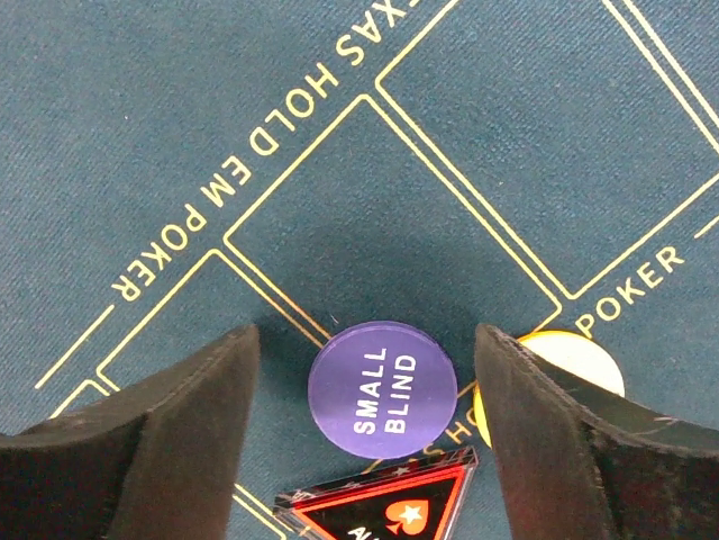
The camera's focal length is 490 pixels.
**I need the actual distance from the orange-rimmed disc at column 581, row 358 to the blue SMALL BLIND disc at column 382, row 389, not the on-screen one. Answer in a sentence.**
A string stretched from the orange-rimmed disc at column 581, row 358 to the blue SMALL BLIND disc at column 382, row 389 would measure 0.063 m.

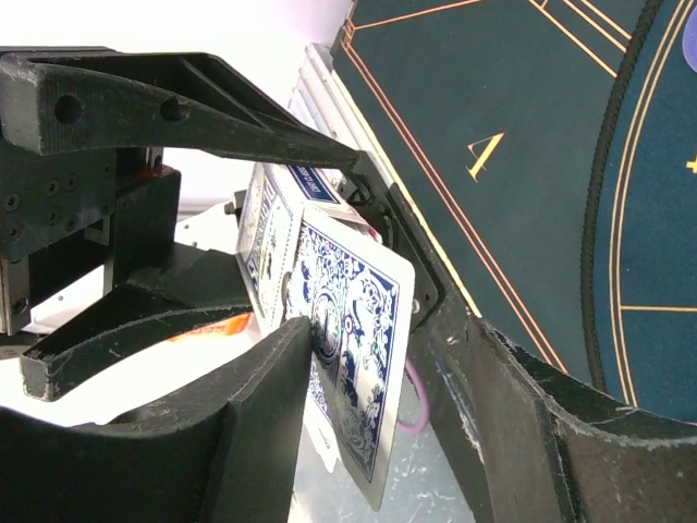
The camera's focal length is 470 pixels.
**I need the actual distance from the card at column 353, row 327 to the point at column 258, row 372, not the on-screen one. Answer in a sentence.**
A string stretched from the card at column 353, row 327 to the point at column 258, row 372 would measure 0.039 m.

